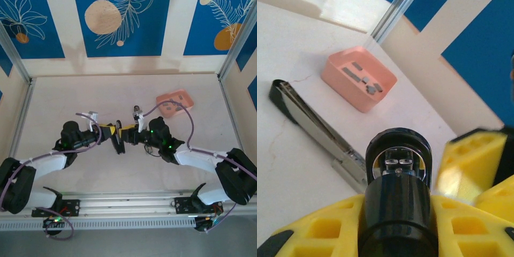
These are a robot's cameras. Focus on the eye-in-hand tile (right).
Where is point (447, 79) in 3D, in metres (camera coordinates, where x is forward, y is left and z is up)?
(0.723, -0.216, 0.171)

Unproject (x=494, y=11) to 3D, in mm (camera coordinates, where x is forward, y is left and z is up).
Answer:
(616, -330, 355)

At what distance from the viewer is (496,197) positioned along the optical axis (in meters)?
0.097

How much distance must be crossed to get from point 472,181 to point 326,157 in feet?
0.712

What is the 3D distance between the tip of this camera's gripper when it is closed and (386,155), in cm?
2.5

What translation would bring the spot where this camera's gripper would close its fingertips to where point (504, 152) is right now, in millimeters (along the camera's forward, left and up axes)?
(55, -80, 17)

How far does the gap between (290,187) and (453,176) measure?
0.193 metres

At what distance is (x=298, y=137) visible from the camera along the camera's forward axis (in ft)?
0.964

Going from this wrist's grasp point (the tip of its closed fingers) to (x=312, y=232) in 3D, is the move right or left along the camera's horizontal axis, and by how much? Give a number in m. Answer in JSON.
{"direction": "left", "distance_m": 0.029}

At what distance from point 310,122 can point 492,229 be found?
27.0 centimetres

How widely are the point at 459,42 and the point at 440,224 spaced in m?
0.729

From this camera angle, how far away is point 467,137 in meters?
0.157

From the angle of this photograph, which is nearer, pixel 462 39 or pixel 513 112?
pixel 513 112

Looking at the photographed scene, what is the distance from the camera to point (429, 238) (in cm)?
6.2

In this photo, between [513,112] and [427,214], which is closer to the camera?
[427,214]

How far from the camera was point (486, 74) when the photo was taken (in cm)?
65.8

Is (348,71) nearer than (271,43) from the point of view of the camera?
No

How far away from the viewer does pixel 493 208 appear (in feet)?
0.310

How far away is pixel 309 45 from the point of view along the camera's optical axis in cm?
46.7

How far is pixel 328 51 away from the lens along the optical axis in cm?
50.3

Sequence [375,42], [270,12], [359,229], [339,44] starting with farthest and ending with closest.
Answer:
[375,42] > [339,44] > [270,12] > [359,229]

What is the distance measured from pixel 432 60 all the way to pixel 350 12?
31.2 cm

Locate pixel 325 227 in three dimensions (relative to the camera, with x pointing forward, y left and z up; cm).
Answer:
(7.2, 2.0, -3.4)

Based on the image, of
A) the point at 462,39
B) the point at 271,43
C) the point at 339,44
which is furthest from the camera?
the point at 462,39

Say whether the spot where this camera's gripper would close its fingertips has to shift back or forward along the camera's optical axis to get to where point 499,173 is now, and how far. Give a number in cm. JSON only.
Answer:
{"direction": "forward", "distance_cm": 5.9}

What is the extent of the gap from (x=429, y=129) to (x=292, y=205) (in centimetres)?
41.8

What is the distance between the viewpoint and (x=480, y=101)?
679 millimetres
